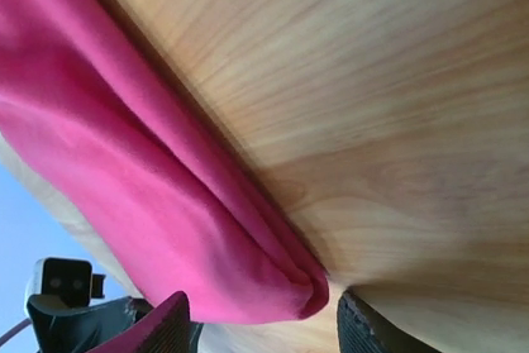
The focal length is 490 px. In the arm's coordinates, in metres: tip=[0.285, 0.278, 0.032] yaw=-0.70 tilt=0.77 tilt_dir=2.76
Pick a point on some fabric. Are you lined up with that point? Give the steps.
Fabric: pixel (3, 37)
Spot straight below the gripper: (265, 307)
Error right in the image ≈ -0.097 m
Error up in the image ≈ 0.047 m
Image right, in the arm's axes = (cos(yaw), sin(yaw)) = (cos(-0.70), sin(-0.70)) = (0.765, -0.644)
Image up, in the arm's axes = (-sin(yaw), cos(yaw)) = (0.644, 0.765)
Move = error right * image right + error up * image up = -0.097 * (0.765, -0.644) + 0.047 * (0.644, 0.765) = (-0.044, 0.098) m
Target = tip + move = (0.285, 0.278) + (-0.044, 0.098) = (0.241, 0.376) m
Length of the move = sqrt((-0.044)^2 + 0.098^2) = 0.107 m
Lined up (within 0.02 m)? 0.107 >= 0.02, so no
